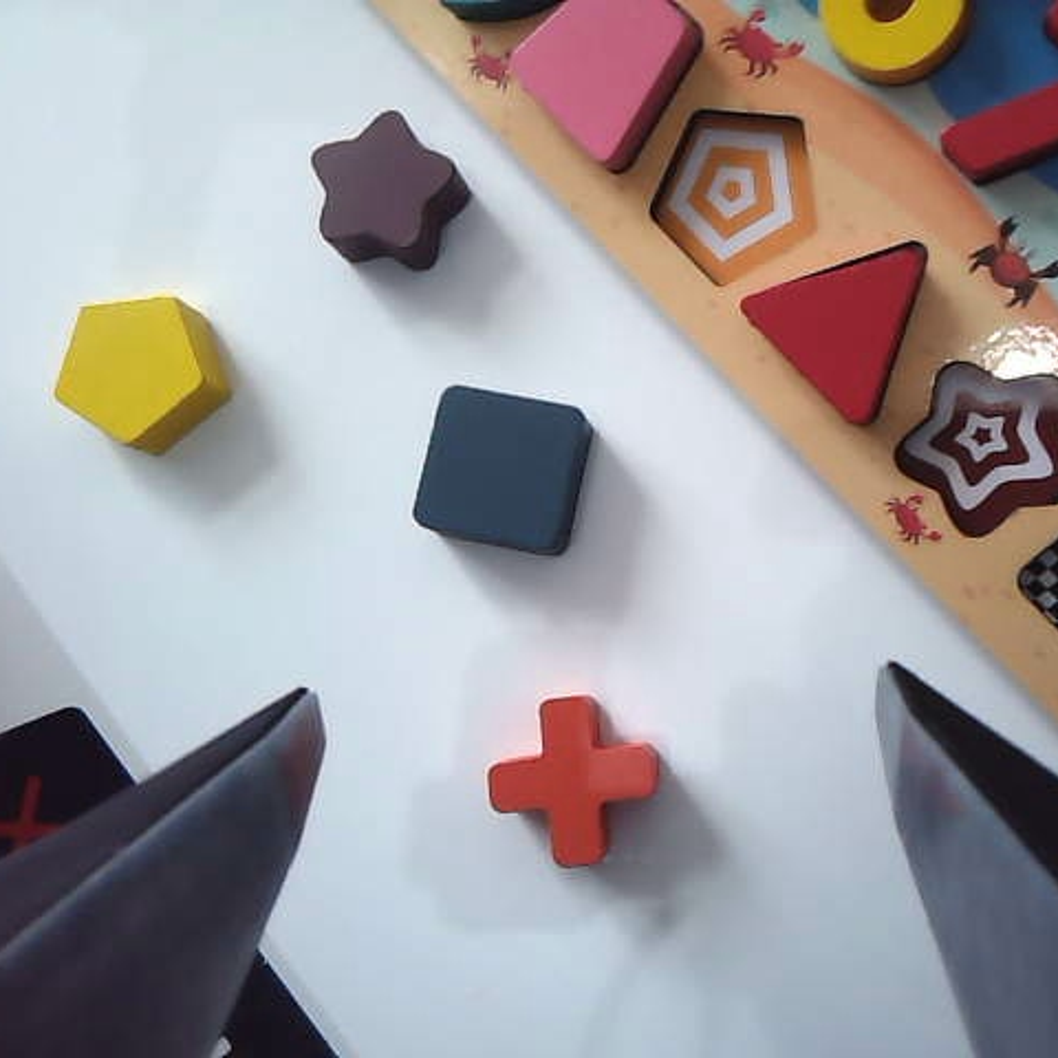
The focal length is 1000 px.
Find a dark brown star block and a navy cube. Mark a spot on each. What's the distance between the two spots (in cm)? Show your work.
Dark brown star block: pixel (393, 192), depth ≈ 22.6 cm
Navy cube: pixel (505, 457), depth ≈ 21.3 cm
Difference in the image plane ≈ 6.6 cm
Depth difference = 22.6 − 21.3 = 1.3 cm
Straight-line distance = √(difference in the image plane² + depth difference²) = √(6.6² + 1.3²) = 6.7 cm
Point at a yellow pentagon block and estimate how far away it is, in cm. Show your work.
Location: (144, 373)
Edges: (78, 323), (210, 411)
Apparent size = √((210 − 78)² + (411 − 323)²) = 159 px
Actual size ≈ 3.5 cm
Depth = focal length × actual size / apparent size = 1000 × 3.5 / 159 = 22.0 cm
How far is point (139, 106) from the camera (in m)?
0.247
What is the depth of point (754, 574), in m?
0.214
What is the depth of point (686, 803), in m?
0.214
